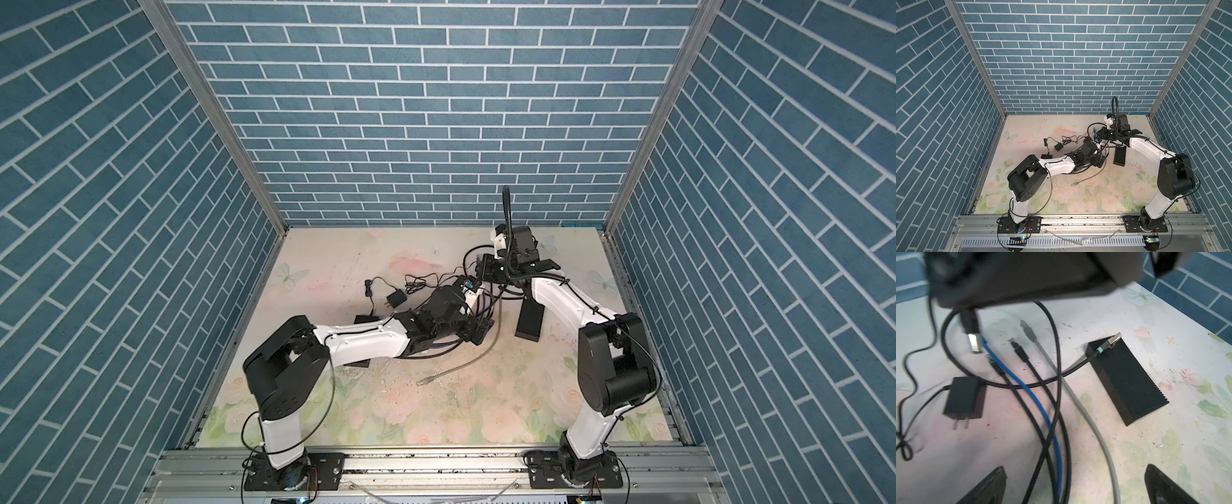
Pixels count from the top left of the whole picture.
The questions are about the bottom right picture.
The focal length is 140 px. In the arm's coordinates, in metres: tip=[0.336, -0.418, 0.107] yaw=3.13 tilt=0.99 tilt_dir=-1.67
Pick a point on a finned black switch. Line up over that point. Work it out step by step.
Finned black switch: at (1129, 383)
Spot straight below the gripper: (1063, 474)
Gap right in the image ≈ 0.098 m
Gap up in the image ≈ 0.112 m
Image right, in the arm's axes = (cos(yaw), sin(yaw)) = (cos(3.13), sin(3.13)) = (-1.000, 0.012)
Image up, in the arm's axes = (-sin(yaw), cos(yaw)) = (-0.012, -1.000)
Move = gap right · image right + gap up · image up = 0.098 · (-1.000, 0.012) + 0.112 · (-0.012, -1.000) = (-0.099, -0.111) m
Goal = tip + move = (0.336, -0.418) + (-0.099, -0.111) = (0.237, -0.529) m
Length of the move = √((-0.099)² + (-0.111)²) = 0.149 m
Lined up before moving (within 0.02 m)? 0.149 ≥ 0.02, so no
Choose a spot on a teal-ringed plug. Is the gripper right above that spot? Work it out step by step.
Teal-ringed plug: at (1110, 341)
Spot straight below the gripper: (1063, 474)
Gap right in the image ≈ 0.068 m
Gap up in the image ≈ 0.171 m
Image right, in the arm's axes = (cos(yaw), sin(yaw)) = (cos(3.13), sin(3.13)) = (-1.000, 0.012)
Image up, in the arm's axes = (-sin(yaw), cos(yaw)) = (-0.012, -1.000)
Move = gap right · image right + gap up · image up = 0.068 · (-1.000, 0.012) + 0.171 · (-0.012, -1.000) = (-0.070, -0.170) m
Goal = tip + move = (0.336, -0.418) + (-0.070, -0.170) = (0.266, -0.588) m
Length of the move = √((-0.070)² + (-0.170)²) = 0.184 m
Lined up (within 0.02 m)? 0.184 ≥ 0.02, so no
